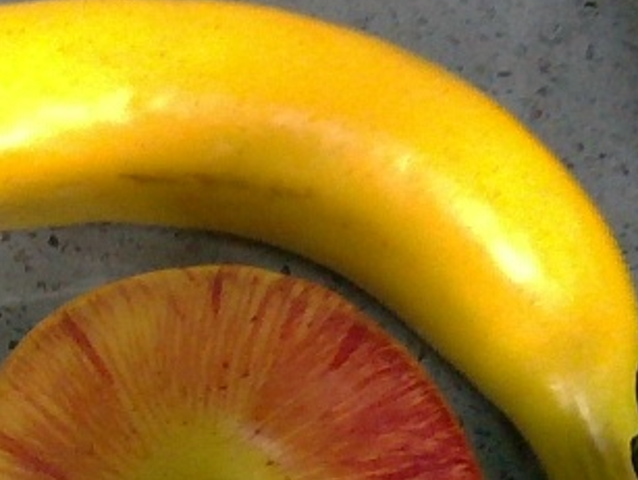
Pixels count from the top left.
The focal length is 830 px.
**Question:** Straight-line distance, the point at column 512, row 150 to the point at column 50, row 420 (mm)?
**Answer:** Looks like 85 mm.

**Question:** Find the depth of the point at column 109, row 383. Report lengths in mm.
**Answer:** Close to 85 mm.

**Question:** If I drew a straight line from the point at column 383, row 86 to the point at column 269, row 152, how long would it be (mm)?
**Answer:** My estimate is 21 mm.

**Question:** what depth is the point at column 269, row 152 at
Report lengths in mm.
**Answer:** Depth: 132 mm.

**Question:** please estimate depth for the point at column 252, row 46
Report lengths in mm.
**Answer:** Somewhere near 134 mm.

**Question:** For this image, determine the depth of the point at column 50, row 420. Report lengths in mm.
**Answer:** Roughly 83 mm.

